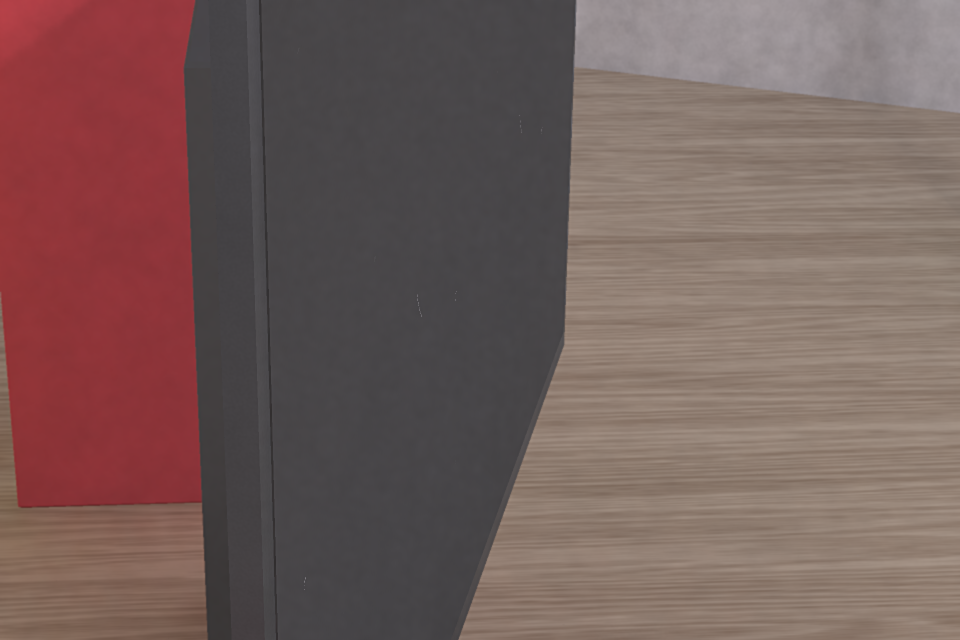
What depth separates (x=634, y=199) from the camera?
3540mm

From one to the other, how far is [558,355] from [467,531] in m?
0.260

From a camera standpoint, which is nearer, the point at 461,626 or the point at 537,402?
the point at 461,626

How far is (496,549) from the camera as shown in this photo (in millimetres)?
2326

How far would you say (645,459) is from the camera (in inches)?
100.64

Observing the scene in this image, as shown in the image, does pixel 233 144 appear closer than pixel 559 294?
Yes

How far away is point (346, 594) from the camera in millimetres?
533

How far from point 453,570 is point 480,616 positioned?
1493 millimetres

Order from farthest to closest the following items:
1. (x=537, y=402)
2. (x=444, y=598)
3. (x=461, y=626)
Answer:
(x=537, y=402)
(x=461, y=626)
(x=444, y=598)

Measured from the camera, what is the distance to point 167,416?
2.370m

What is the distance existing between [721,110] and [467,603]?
342.0cm

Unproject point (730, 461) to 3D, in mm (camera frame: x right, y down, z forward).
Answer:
(328, 186, 2555)

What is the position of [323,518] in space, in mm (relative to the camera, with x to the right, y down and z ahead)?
(-40, 51, 498)

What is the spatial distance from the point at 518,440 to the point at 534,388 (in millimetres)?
46

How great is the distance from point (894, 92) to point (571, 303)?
1382 millimetres

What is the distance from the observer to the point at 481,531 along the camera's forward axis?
2.525 feet

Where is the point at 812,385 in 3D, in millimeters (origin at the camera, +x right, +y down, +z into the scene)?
(475, 94, 2786)

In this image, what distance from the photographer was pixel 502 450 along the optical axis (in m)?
0.809

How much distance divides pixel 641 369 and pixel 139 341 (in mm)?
814

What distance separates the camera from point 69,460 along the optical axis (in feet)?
7.808

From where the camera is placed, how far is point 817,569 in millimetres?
2294

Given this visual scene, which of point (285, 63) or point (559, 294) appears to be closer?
point (285, 63)

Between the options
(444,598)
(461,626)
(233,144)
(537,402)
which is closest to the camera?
(233,144)
